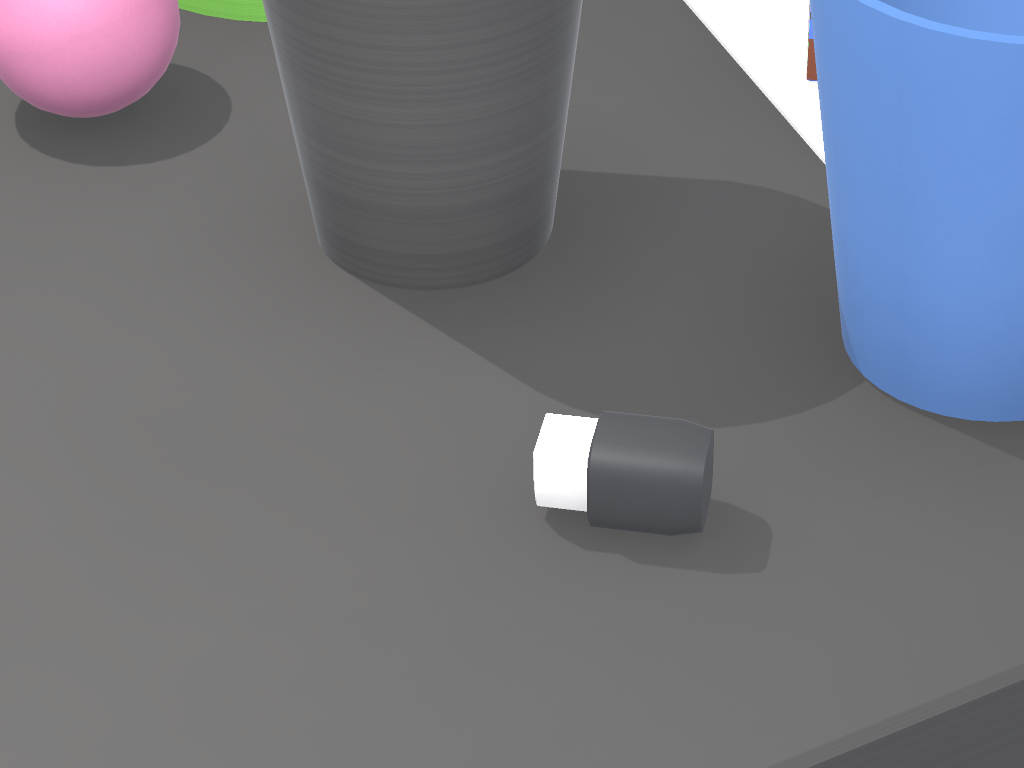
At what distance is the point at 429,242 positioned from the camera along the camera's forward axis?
54.9cm

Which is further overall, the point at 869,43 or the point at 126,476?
the point at 126,476

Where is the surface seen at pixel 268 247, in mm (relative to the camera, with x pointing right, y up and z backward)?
(-56, 32, -575)

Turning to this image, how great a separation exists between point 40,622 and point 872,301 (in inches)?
7.05

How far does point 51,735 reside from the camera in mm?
449

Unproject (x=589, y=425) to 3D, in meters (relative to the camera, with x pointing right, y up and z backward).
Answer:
(0.015, -0.008, -0.490)

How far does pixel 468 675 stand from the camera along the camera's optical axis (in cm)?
45.9

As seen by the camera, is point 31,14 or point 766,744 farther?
point 31,14

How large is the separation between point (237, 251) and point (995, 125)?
0.627ft

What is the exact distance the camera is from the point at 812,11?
0.489 m

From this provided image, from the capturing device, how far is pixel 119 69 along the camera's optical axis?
59.9 cm

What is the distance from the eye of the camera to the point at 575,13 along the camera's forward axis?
0.536 meters

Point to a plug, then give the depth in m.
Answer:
(626, 471), 0.478 m

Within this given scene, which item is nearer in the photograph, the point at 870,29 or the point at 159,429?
the point at 870,29

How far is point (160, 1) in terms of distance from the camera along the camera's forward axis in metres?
0.603

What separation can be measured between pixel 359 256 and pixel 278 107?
0.083 m

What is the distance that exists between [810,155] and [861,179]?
0.112m

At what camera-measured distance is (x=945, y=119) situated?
0.464m
